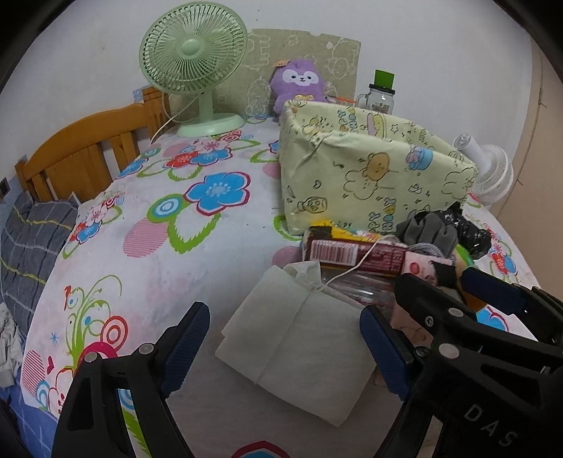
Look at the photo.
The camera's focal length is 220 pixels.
(1) Depth reading at the maroon snack box near x=352, y=255 in meters? Number only.
Solution: 0.135
(2) Let me know the depth of the bed near x=148, y=254. Answer in meters. Number only.
Solution: 0.178
(3) Find the distance between the white folded cloth near x=299, y=345 and the camera. Answer in meters. Number only.
Solution: 0.108
